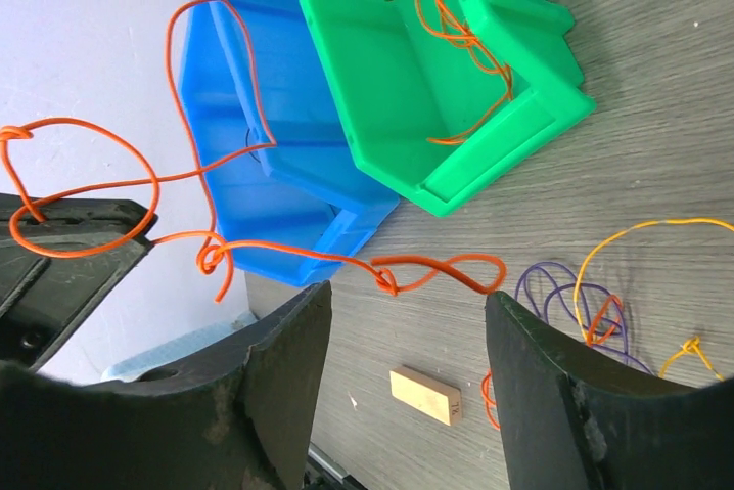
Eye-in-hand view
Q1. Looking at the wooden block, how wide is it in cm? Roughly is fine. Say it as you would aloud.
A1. Three centimetres.

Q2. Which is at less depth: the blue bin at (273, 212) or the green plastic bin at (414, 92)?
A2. The green plastic bin.

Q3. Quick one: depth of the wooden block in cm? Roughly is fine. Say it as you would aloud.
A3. Thirty-five centimetres.

